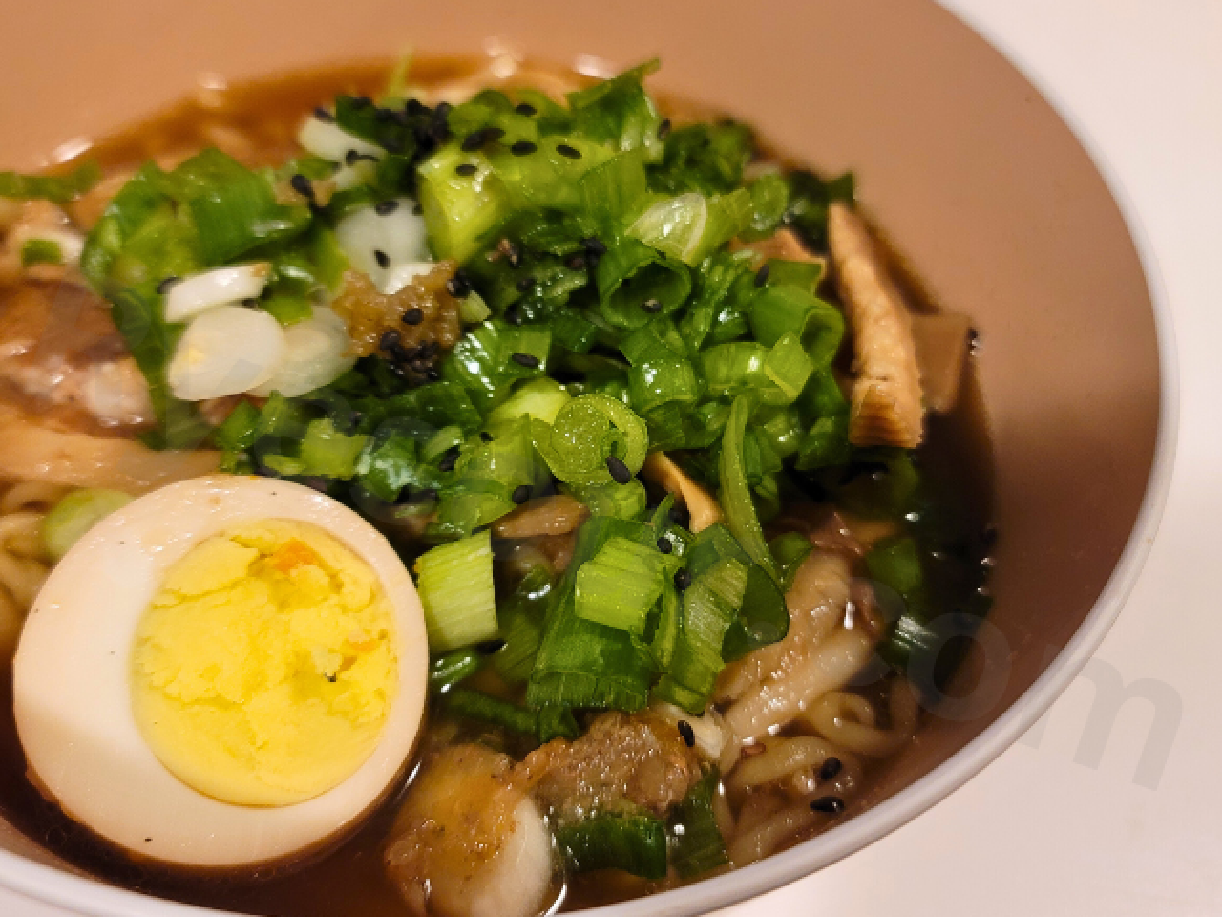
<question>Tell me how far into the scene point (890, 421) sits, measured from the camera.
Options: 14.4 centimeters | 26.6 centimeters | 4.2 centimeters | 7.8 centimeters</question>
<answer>14.4 centimeters</answer>
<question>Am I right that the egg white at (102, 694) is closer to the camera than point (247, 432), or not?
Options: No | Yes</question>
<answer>Yes</answer>
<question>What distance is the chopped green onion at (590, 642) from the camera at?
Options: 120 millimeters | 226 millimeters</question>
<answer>120 millimeters</answer>
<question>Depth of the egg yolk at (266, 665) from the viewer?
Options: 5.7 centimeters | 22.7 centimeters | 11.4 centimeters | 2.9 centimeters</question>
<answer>11.4 centimeters</answer>
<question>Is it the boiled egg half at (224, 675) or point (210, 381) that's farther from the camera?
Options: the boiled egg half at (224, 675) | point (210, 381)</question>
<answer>point (210, 381)</answer>
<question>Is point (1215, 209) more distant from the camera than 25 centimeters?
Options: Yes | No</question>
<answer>No</answer>
